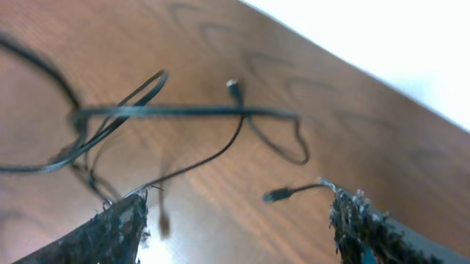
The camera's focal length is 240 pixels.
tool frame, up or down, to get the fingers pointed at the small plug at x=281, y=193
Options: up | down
down
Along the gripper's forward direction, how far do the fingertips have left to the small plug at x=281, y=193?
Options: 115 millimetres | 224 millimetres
224 millimetres
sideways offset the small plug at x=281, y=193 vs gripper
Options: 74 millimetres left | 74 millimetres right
74 millimetres right
